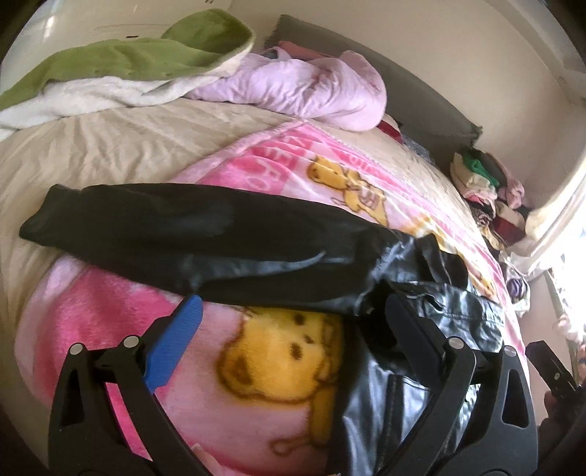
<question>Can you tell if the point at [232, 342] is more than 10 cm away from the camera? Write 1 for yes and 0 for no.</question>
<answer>1</answer>
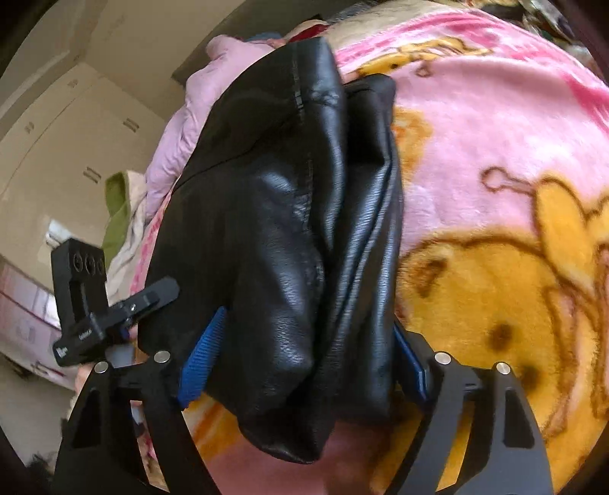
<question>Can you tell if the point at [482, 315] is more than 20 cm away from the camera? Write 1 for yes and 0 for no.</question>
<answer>0</answer>
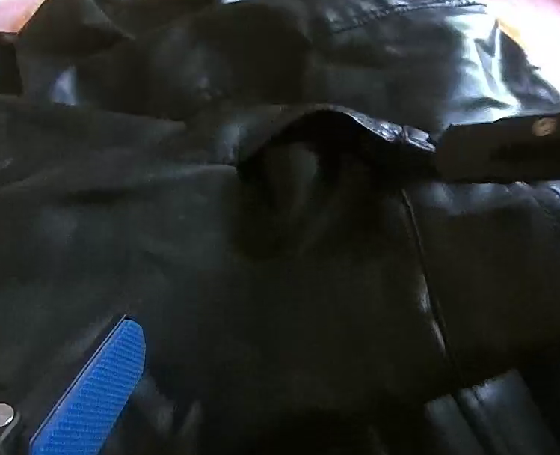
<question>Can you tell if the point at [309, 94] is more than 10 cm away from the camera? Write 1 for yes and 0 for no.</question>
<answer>1</answer>
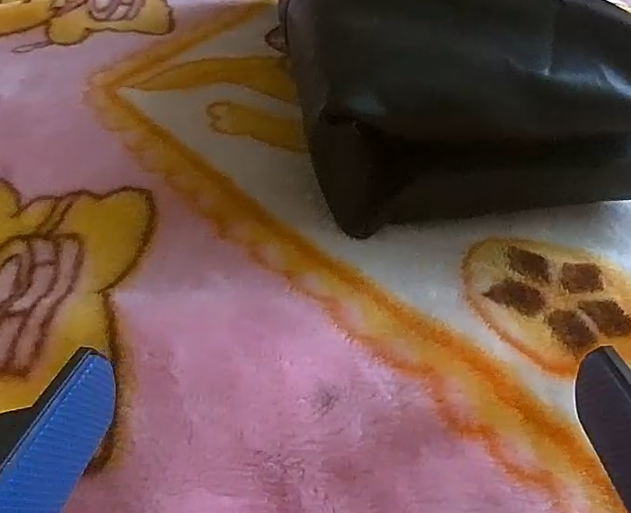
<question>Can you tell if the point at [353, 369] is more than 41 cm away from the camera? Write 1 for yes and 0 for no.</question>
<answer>0</answer>
